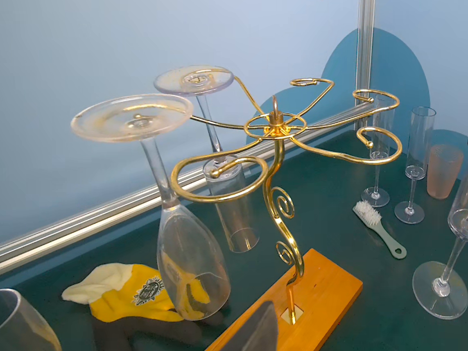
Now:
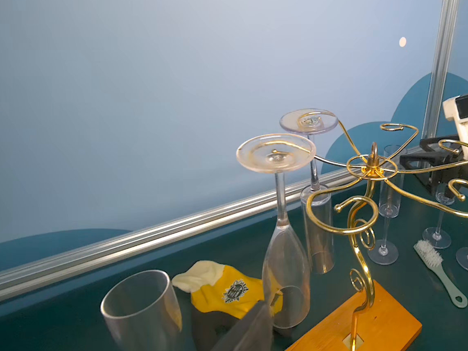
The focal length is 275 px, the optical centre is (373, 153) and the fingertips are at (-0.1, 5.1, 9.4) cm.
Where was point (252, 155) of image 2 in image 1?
[102, 124]
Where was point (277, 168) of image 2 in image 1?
[137, 135]
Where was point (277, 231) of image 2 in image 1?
[165, 215]
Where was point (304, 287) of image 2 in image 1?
[219, 271]
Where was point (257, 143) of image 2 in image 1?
[110, 108]
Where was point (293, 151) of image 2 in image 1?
[163, 113]
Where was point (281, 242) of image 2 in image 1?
[175, 227]
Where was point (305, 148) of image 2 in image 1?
[178, 108]
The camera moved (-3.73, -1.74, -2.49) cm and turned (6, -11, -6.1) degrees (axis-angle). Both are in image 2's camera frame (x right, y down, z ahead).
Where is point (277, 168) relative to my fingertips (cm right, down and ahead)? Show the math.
Match in image 1: (137, 135)
Lens distortion: small
Corrected for the turn = (137, 135) rotated by (-6, 11, 6.1) degrees = (219, 145)
Shift in x = 219 - 277 = -58 px
Pixels from centre = 219 - 373 = -154 px
Depth = (focal length × move right - pixels from centre × move ahead) / shift = (275 × (-3.73) - (-154) × (-2.49)) / (-58) = (-1025.75 - 383.46) / (-58) = -1409.21 / (-58) = 24.3 cm
Right of the camera = (x - centre x) × depth / focal length = (277 - 373) × 24.3 / 275 = -8.5 cm
Down from the camera = (y - centre y) × depth / focal length = (168 - 153) × 24.3 / 275 = 1.3 cm
Offset = (right, down, depth) - fingertips = (-8.5, 1.3, 24.3) - (-0.1, 5.1, 9.4) = (-8.4, -3.8, 14.9) cm
Between the fingers? no
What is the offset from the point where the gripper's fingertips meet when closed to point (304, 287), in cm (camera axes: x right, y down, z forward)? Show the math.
Match in image 1: (219, 271)
Lens distortion: small
Corrected for the turn = (219, 271) rotated by (-6, 11, 6.1) degrees = (265, 280)
Shift in x = 265 - 304 = -39 px
Pixels from centre = 265 - 373 = -108 px
Depth = (focal length × move right - pixels from centre × move ahead) / shift = (275 × (-3.73) - (-108) × (-2.49)) / (-39) = (-1025.75 - 268.92) / (-39) = -1294.67 / (-39) = 33.2 cm
Right of the camera ≈ -8.3 cm
Down from the camera ≈ 15.0 cm
Offset = (right, down, depth) - fingertips = (-8.3, 15.0, 33.2) - (-0.1, 5.1, 9.4) = (-8.2, 9.9, 23.8) cm
Between the fingers? no
